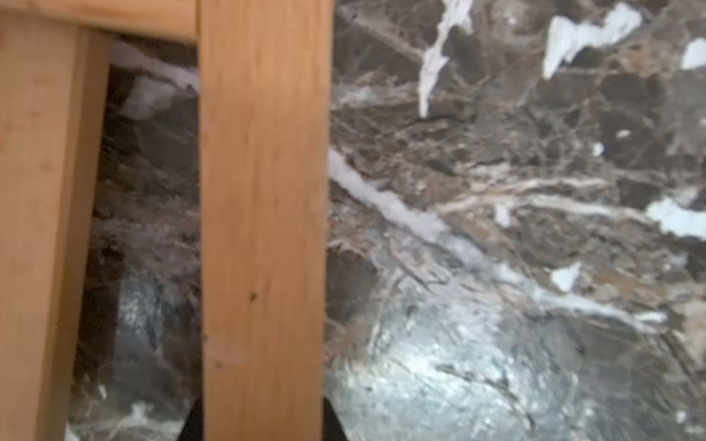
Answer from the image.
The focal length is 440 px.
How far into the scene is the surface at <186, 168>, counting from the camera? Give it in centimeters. Close to 9.4 cm.
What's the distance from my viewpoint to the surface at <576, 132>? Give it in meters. Its depth is about 0.107 m.
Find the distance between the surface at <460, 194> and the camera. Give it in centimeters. 10.7 cm, roughly.
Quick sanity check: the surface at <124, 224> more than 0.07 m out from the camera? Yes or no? Yes
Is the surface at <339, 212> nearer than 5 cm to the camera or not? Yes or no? No
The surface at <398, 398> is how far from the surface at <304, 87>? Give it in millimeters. Estimated: 84 mm.
